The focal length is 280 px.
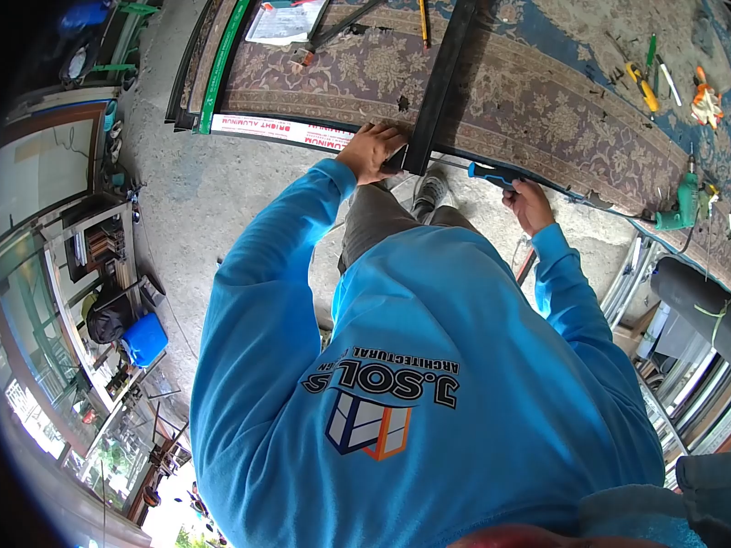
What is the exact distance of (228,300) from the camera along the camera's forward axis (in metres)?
0.244

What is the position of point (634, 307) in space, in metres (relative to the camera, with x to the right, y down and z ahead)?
(1.797, 0.244, 1.244)

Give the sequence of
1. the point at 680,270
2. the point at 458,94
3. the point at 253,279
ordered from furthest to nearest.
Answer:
1. the point at 680,270
2. the point at 458,94
3. the point at 253,279

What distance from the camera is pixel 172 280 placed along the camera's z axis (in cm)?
165.6

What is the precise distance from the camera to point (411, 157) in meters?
0.445

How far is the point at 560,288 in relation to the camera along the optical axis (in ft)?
1.218

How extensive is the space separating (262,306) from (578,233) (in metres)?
1.459

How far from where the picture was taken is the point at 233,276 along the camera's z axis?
276 mm

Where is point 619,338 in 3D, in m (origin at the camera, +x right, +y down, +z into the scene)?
(1.743, 0.480, 1.327)

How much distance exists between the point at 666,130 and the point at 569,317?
21.72 inches

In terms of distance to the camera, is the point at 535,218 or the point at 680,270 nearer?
the point at 535,218

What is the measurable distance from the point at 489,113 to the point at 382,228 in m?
0.303

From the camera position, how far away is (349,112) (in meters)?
0.455

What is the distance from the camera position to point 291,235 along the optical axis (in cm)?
35.0

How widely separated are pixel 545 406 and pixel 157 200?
2.067 meters

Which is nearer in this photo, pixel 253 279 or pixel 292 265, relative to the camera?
pixel 253 279

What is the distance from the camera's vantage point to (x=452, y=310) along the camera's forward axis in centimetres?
26.1

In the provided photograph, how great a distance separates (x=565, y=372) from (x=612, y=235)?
1.459 metres

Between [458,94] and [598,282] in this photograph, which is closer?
[458,94]

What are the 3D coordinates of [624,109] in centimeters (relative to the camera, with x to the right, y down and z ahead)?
(51.8, -35.3, 31.9)

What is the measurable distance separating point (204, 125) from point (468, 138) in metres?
0.545

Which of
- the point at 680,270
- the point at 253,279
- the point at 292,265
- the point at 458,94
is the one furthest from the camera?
the point at 680,270

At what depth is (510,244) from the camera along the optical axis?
4.029 ft
